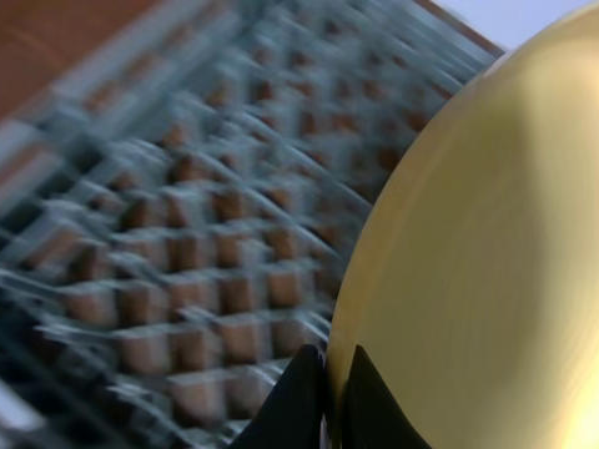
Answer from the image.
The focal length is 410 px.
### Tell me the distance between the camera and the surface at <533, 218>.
Roughly 5.0 in from the viewpoint.

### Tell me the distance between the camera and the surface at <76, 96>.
Roughly 11.0 in from the viewpoint.

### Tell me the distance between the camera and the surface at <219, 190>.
Roughly 13.8 in from the viewpoint.

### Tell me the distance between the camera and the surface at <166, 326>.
Roughly 12.2 in from the viewpoint.

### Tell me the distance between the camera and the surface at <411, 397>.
Roughly 4.6 in from the viewpoint.

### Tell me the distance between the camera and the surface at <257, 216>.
Roughly 13.6 in from the viewpoint.

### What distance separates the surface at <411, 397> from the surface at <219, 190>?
Roughly 10.5 in in a straight line.

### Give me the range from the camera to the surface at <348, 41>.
Maybe 15.8 in.

